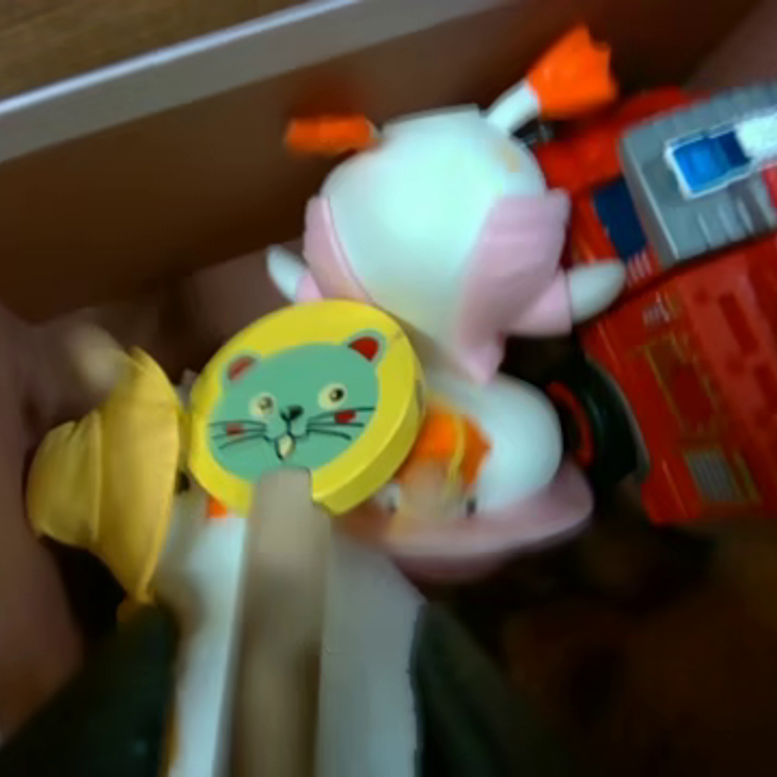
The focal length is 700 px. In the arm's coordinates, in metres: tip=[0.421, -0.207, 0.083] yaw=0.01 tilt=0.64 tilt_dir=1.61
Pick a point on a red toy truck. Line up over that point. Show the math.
Red toy truck: at (773, 387)
Going straight down, the gripper lands at: (297, 583)
Error right in the picture ≈ 0.082 m
Error up in the picture ≈ 0.039 m
Picture right, in the arm's axes = (cos(yaw), sin(yaw)) = (cos(0.01), sin(0.01)) = (1.000, 0.010)
Picture up, in the arm's axes = (-sin(yaw), cos(yaw)) = (-0.010, 1.000)
Move = error right × picture right + error up × picture up = 0.082 × (1.000, 0.010) + 0.039 × (-0.010, 1.000) = (0.082, 0.040) m
New position = tip + move = (0.421, -0.207) + (0.082, 0.040) = (0.503, -0.167) m
Length of the move = √(0.082² + 0.040²) = 0.091 m
Already lined up (within 0.02 m)? 0.091 ≥ 0.02, so no
